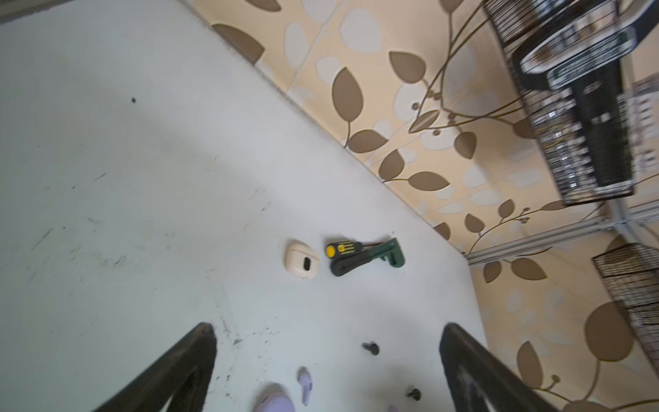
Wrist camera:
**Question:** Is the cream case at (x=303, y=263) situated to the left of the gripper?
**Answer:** yes

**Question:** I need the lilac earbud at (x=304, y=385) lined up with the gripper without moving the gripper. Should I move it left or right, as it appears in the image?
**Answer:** right

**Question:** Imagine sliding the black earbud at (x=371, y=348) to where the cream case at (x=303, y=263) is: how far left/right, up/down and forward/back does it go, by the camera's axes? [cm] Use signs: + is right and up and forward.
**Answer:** (-10.9, +14.5, -4.7)

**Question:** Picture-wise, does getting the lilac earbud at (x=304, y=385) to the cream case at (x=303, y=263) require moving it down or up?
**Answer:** up

